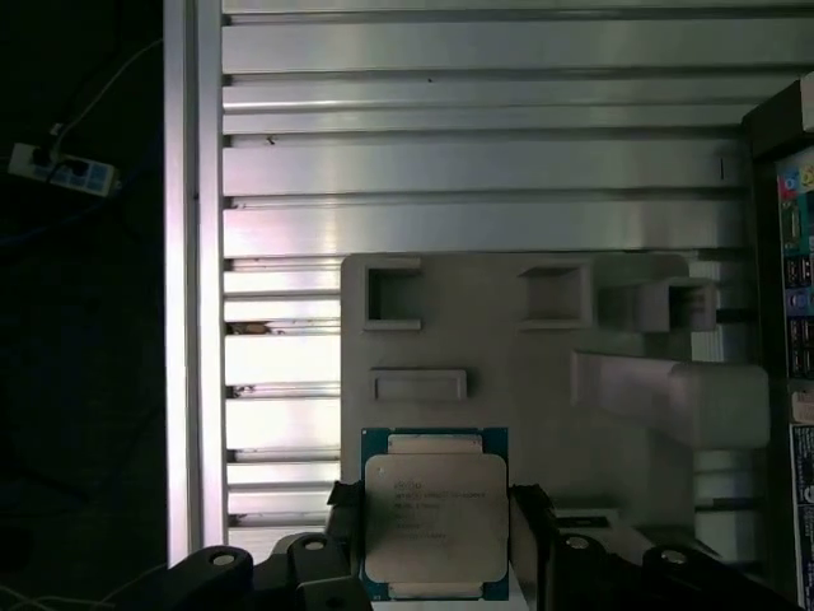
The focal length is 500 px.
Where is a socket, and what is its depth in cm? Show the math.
Pixel: (97, 181)
Edges: (11, 157), (115, 183)
Size in pixels = √((115 − 11)² + (183 − 157)²) = 107 px
True size ≈ 24.0 cm
Distance from the camera = focal length × true size / size in pixels = 500 × 24.0 / 107 = 112.1 cm
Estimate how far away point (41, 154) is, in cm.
111.6
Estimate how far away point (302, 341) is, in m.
0.314
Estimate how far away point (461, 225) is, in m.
0.318
